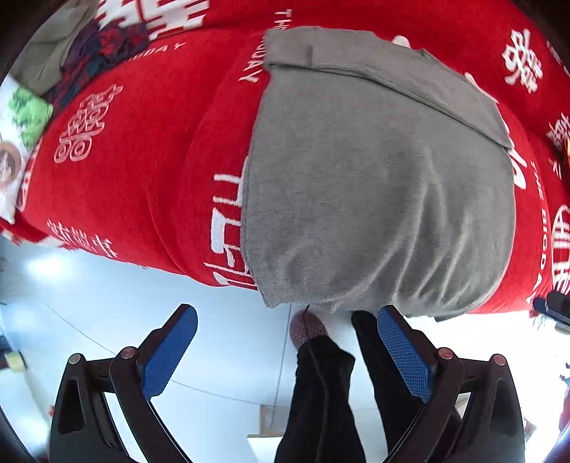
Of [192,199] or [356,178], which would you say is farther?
[192,199]

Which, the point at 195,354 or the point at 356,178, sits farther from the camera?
the point at 195,354

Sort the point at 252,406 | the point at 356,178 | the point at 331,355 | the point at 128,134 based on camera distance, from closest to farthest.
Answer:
the point at 356,178, the point at 128,134, the point at 331,355, the point at 252,406

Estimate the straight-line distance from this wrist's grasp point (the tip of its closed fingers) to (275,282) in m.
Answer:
0.114

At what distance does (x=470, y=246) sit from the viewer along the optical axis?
0.672ft

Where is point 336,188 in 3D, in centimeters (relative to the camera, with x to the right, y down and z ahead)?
(5.0, -5.4, 21.0)

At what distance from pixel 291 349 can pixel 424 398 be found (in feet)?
2.249

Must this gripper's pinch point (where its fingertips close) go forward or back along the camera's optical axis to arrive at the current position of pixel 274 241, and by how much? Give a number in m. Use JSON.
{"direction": "forward", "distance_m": 0.093}

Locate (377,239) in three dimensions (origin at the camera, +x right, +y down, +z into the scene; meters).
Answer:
(0.091, -0.003, 0.207)

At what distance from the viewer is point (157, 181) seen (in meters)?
0.242

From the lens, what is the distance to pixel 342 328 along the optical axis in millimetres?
673

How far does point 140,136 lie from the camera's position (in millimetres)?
240

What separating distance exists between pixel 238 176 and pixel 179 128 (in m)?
0.134

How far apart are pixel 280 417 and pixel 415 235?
844 mm

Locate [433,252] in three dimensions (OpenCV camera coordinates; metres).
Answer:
(0.163, 0.010, 0.204)

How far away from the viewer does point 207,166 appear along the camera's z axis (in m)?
0.239

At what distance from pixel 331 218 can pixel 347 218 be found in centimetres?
1.5

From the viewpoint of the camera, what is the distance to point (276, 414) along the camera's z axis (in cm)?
65.9

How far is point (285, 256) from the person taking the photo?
0.738 feet

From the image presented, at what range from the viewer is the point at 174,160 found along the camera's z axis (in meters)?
0.248

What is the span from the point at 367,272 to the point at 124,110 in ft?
1.448

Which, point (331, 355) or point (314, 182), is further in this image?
point (331, 355)

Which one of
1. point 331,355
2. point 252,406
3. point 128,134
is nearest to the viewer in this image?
point 128,134

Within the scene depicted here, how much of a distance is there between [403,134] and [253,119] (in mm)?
181

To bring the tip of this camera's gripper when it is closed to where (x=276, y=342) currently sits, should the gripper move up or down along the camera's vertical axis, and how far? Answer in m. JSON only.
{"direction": "down", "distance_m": 0.295}

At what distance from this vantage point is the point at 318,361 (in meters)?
0.512

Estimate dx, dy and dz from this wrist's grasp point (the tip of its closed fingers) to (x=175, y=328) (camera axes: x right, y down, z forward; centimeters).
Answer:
(-5.1, 0.5, -4.4)
